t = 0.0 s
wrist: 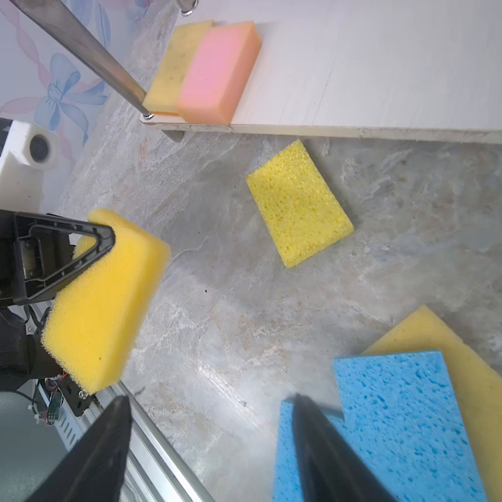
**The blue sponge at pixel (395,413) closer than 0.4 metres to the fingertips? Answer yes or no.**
Yes

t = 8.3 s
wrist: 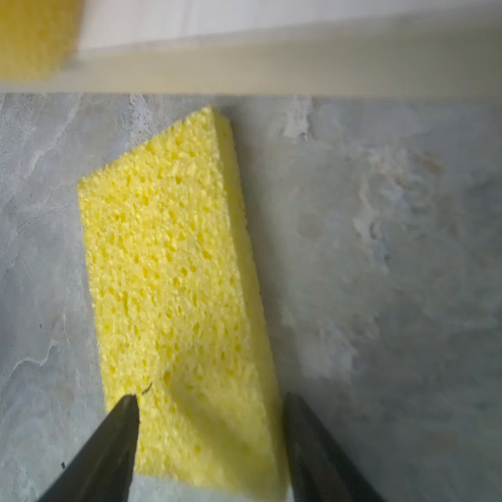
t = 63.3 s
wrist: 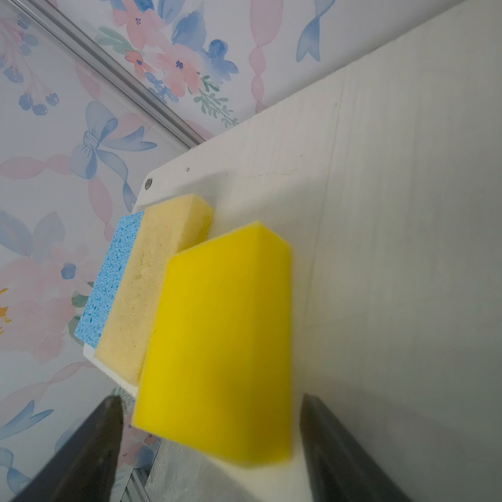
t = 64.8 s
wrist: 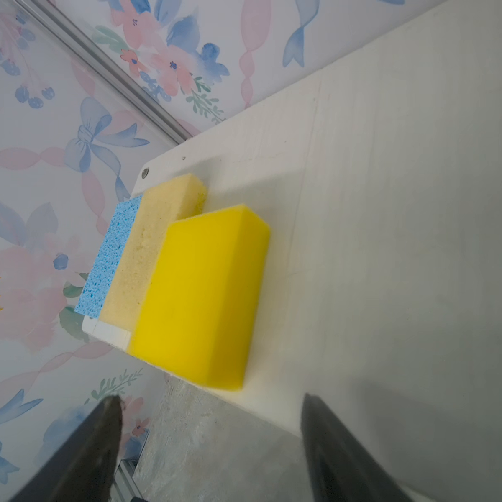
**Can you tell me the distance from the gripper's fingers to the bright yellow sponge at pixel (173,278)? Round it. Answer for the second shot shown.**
About 0.04 metres

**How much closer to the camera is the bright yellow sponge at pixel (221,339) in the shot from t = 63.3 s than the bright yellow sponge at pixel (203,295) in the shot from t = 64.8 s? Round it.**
0.03 metres

